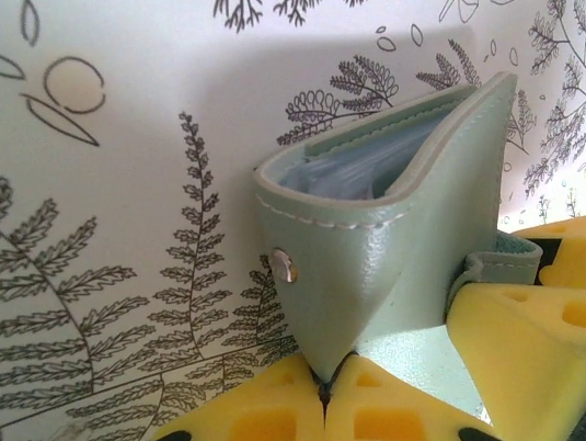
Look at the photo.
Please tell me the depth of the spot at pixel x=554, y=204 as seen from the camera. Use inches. 7.2 inches
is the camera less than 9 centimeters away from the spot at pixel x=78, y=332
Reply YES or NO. YES
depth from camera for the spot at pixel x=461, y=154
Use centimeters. 8.7 centimeters
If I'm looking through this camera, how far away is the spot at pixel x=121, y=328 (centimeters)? 7.4 centimeters
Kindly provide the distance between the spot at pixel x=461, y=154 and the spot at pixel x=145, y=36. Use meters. 0.063 meters
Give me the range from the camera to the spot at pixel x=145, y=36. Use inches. 2.4 inches
